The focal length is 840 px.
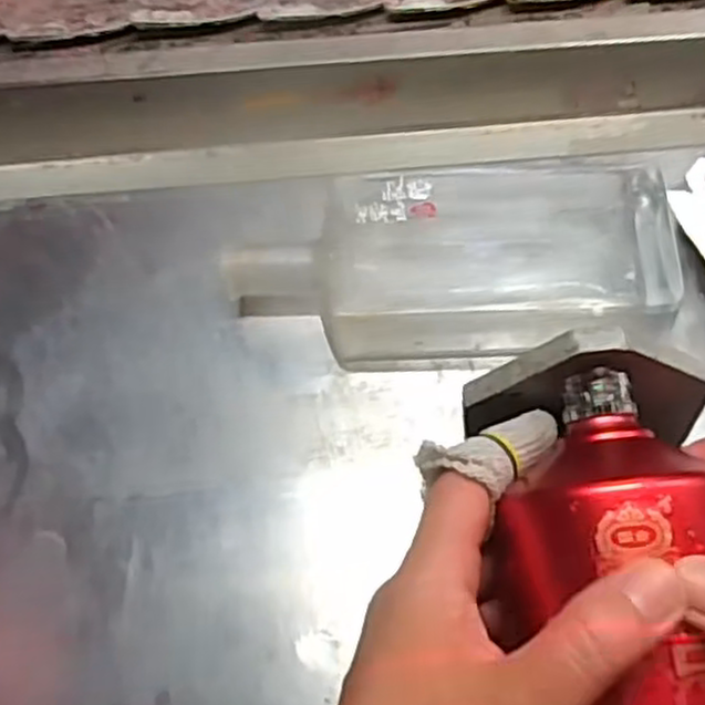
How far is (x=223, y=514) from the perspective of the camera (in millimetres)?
421

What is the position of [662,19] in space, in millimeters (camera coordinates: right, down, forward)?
(190, -205, 480)

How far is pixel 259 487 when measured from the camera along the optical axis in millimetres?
425

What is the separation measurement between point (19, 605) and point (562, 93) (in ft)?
1.34

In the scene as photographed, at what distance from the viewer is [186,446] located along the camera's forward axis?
0.44 meters

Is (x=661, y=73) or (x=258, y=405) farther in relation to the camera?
(x=661, y=73)

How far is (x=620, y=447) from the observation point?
28.9cm

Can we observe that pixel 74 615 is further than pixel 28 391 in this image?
No

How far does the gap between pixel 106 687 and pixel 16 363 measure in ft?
0.57

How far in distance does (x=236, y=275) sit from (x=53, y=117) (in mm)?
201

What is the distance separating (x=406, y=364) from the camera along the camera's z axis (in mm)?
441

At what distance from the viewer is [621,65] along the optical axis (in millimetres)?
490

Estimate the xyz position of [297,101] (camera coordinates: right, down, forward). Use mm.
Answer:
(-34, -155, 510)

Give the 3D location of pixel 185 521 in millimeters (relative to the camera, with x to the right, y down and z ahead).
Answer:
(-77, 79, 422)

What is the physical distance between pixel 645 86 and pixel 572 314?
0.20 m

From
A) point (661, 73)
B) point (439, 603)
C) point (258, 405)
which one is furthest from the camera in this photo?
point (661, 73)

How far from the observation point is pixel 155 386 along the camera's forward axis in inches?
17.93

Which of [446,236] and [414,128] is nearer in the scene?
[446,236]

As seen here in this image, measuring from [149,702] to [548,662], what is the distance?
220mm

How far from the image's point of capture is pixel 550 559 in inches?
10.50

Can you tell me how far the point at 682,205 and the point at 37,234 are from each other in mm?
366

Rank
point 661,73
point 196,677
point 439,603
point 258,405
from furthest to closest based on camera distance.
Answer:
point 661,73 → point 258,405 → point 196,677 → point 439,603

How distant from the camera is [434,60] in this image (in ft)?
1.59
